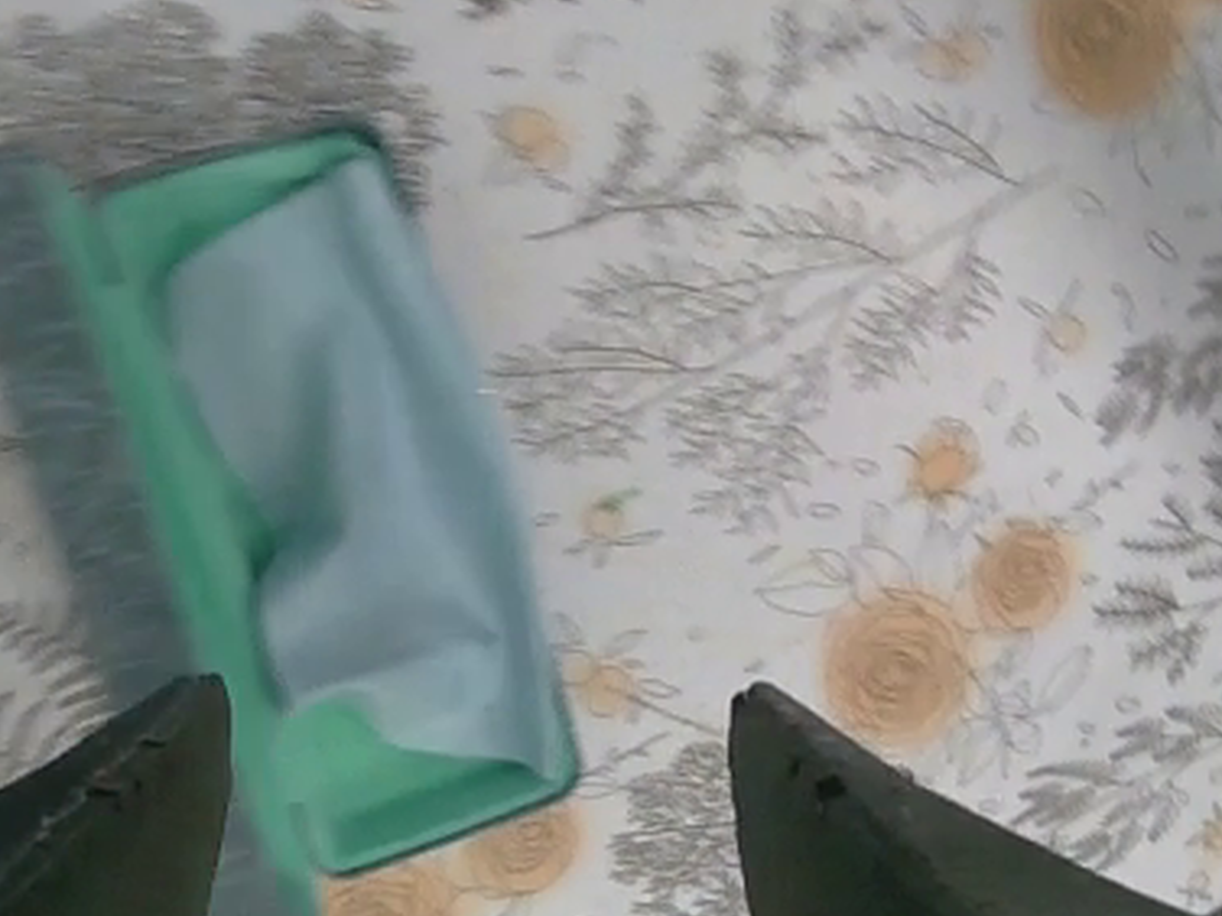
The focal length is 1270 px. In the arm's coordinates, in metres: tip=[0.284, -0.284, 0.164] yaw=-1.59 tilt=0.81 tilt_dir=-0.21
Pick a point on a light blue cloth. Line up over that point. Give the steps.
Light blue cloth: pixel (359, 482)
Going straight down, the gripper lands at: (360, 586)
Error right in the image ≈ 0.001 m
Error up in the image ≈ 0.022 m
Image right, in the arm's axes = (cos(yaw), sin(yaw)) = (cos(-1.59), sin(-1.59)) = (-0.019, -1.000)
Image up, in the arm's axes = (-sin(yaw), cos(yaw)) = (1.000, -0.019)
Move = error right × image right + error up × image up = 0.001 × (-0.019, -1.000) + 0.022 × (1.000, -0.019) = (0.022, -0.001) m
New position = tip + move = (0.284, -0.284) + (0.022, -0.001) = (0.306, -0.285) m
Distance to move = √(0.022² + (-0.001)²) = 0.022 m
Lined up already (within 0.02 m)? 0.022 ≥ 0.02, so no
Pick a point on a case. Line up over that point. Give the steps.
Case: pixel (307, 534)
Going straight down, the gripper lands at: (360, 586)
Error right in the image ≈ -0.011 m
Error up in the image ≈ 0.011 m
Image right, in the arm's axes = (cos(yaw), sin(yaw)) = (cos(-1.59), sin(-1.59)) = (-0.019, -1.000)
Image up, in the arm's axes = (-sin(yaw), cos(yaw)) = (1.000, -0.019)
Move = error right × image right + error up × image up = -0.011 × (-0.019, -1.000) + 0.011 × (1.000, -0.019) = (0.011, 0.011) m
New position = tip + move = (0.284, -0.284) + (0.011, 0.011) = (0.295, -0.273) m
Distance to move = √(0.011² + 0.011²) = 0.016 m
Lined up already (within 0.02 m)? 0.016 < 0.02, so yes
